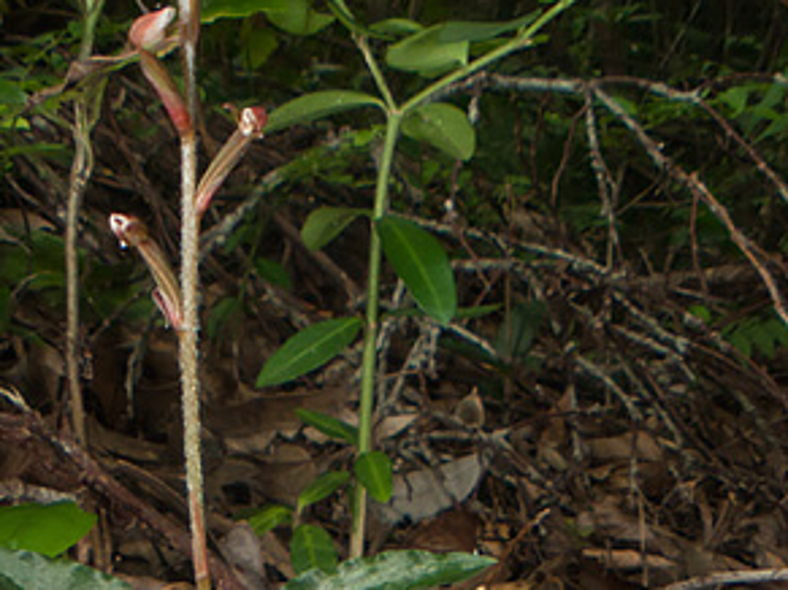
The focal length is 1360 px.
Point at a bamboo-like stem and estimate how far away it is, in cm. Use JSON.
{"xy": [372, 326], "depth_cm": 34.3}
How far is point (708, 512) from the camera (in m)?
0.43
